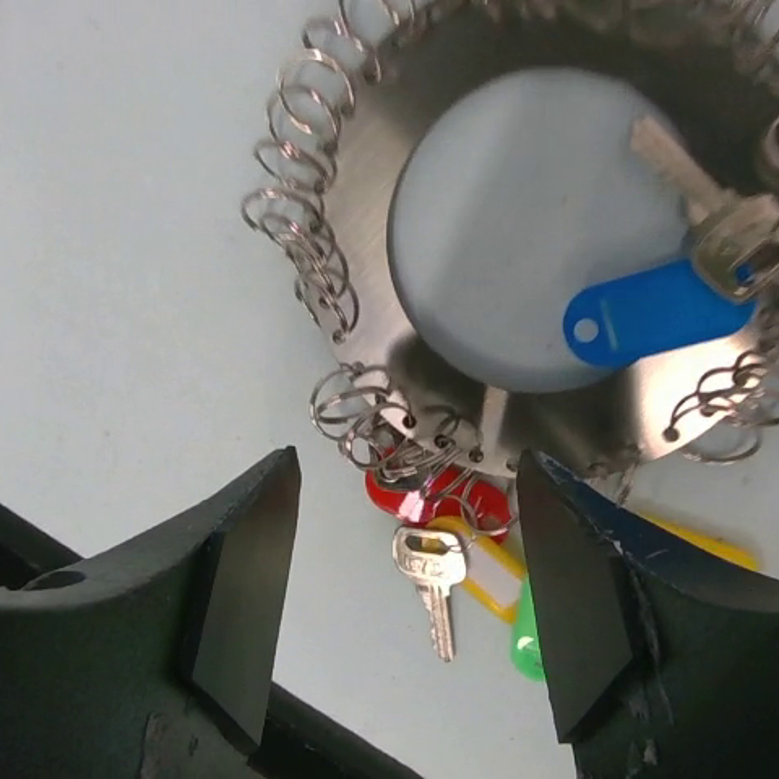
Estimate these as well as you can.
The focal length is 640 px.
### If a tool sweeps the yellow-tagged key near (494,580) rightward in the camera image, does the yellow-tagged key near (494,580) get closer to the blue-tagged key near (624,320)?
Yes

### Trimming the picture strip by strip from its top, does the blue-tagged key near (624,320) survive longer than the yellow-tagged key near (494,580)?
No

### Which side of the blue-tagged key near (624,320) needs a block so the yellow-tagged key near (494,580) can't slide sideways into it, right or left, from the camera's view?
Left

